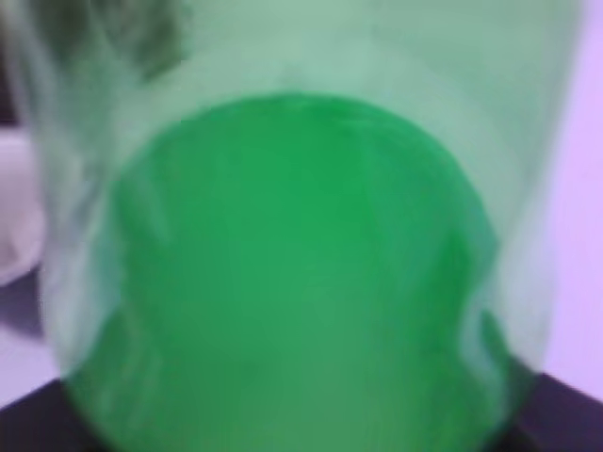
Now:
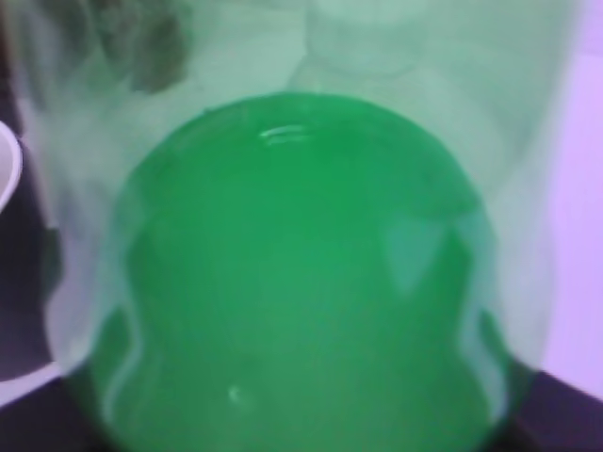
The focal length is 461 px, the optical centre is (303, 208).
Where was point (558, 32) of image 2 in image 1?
[504, 28]
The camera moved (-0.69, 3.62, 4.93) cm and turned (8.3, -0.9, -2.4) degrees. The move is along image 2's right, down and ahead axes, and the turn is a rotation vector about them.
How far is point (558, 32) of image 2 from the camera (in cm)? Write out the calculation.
Same point in image 1: (504, 28)
Lens distortion: small
Without the rotation = (504, 28) rotated by (-8.3, 0.9, 2.4) degrees = (510, 109)
Disparity in y = 109 − 32 = 77 px
Pixels from centre = 109 − 208 = -99 px
Depth = (focal length × move down − pixels from centre × move ahead) / disparity = (461 × 3.62 − (-99) × 4.93) / 77 = (1668.82 − (-488.07)) / 77 = 2156.89 / 77 = 28.0 cm
